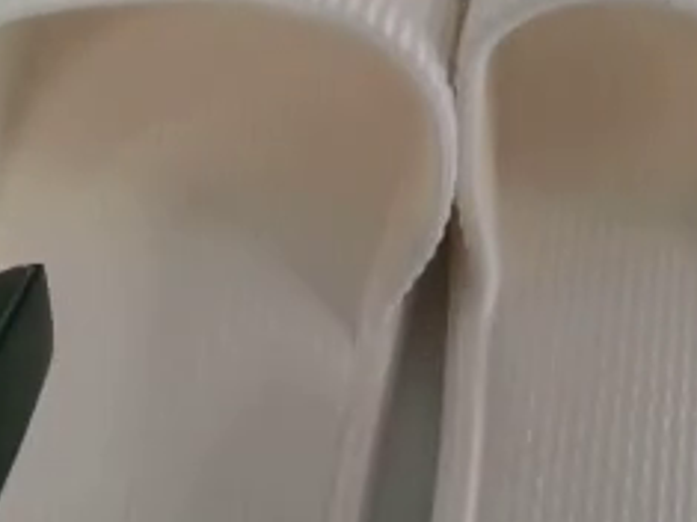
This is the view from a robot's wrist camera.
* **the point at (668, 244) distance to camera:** 8 in
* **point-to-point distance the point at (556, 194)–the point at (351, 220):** 2 in
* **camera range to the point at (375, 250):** 9 in
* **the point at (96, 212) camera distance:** 9 in
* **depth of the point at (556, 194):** 9 in
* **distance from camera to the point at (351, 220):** 9 in
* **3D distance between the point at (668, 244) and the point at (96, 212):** 5 in
